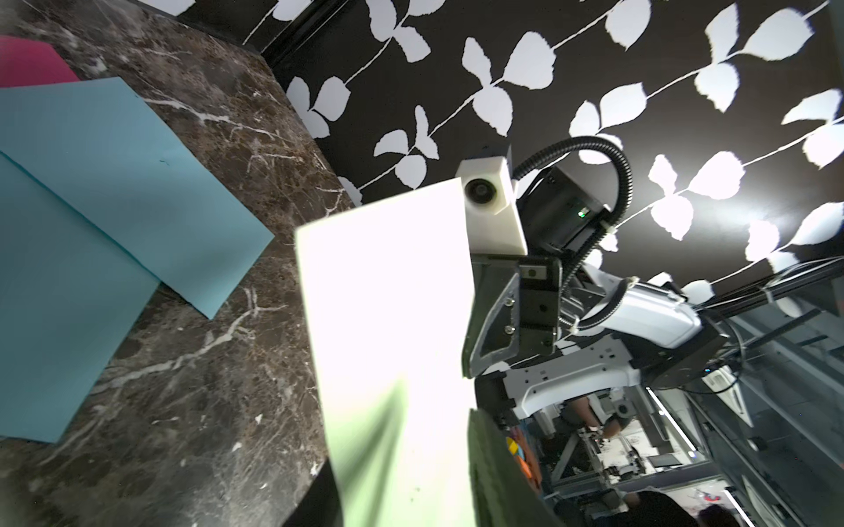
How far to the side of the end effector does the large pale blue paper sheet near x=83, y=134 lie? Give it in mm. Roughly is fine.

Left by 285 millimeters.

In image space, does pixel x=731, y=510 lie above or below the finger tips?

Below.

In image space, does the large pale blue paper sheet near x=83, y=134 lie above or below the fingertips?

Above.

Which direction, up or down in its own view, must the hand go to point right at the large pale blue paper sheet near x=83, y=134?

Up.

